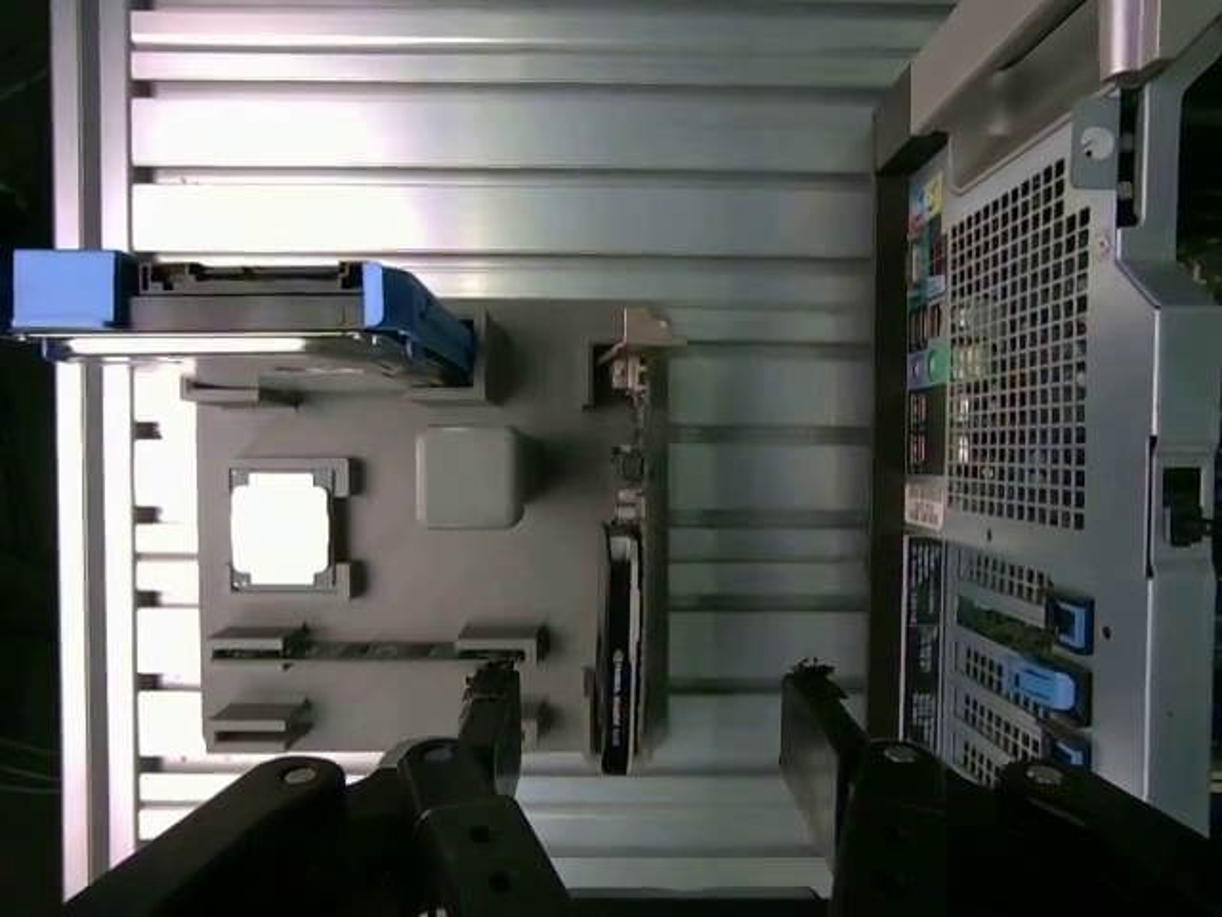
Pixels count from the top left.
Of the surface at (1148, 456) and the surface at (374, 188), the surface at (374, 188) is lower.
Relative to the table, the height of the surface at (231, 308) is 15.6 cm.
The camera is 35.3 cm above the table.
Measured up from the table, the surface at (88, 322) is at 16.2 cm.
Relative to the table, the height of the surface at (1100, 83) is 15.0 cm.
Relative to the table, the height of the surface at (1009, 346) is 10.0 cm.
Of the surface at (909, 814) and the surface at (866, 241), the surface at (866, 241) is lower.
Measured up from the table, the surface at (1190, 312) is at 16.8 cm.
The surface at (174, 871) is 27.6 cm above the table.
